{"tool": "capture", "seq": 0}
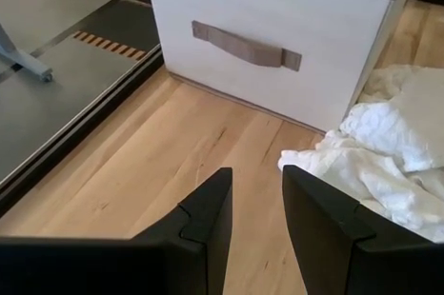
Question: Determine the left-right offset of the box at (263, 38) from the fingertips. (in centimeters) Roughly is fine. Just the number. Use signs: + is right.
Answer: +3

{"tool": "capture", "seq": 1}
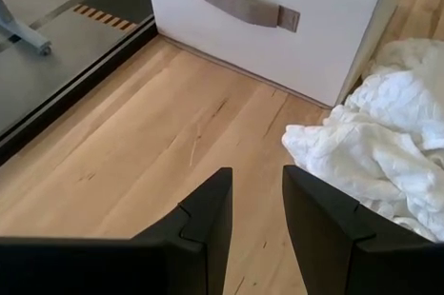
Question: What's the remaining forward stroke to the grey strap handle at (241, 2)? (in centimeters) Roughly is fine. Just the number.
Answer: 25

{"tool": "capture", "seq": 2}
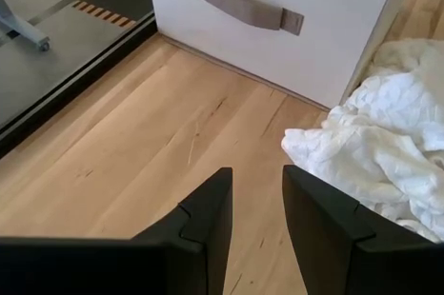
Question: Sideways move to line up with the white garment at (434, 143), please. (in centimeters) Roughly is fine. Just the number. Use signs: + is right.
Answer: +17

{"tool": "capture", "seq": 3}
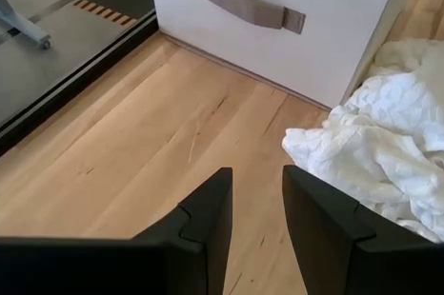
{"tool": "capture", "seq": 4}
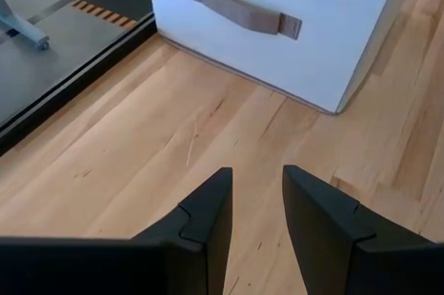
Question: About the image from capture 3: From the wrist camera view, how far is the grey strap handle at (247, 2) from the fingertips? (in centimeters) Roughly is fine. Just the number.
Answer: 26

